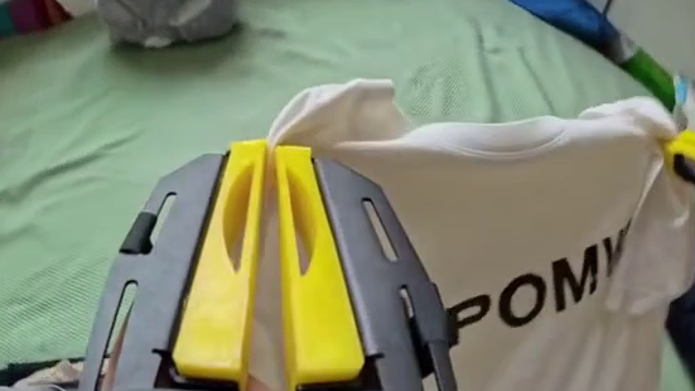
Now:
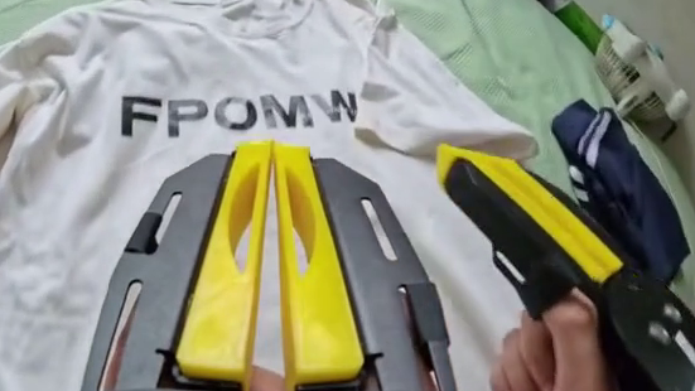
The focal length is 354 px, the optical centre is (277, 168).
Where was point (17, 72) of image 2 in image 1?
hidden
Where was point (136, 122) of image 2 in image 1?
hidden
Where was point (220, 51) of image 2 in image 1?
hidden
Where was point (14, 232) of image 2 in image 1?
out of view
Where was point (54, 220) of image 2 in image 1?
out of view
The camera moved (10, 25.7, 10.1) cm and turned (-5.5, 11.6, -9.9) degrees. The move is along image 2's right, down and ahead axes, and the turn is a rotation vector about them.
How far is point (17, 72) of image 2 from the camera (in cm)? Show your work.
In image 1: hidden, so can't triangulate
Estimated depth ≈ 31.3 cm
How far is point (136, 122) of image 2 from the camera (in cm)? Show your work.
In image 1: hidden, so can't triangulate
Estimated depth ≈ 31.9 cm
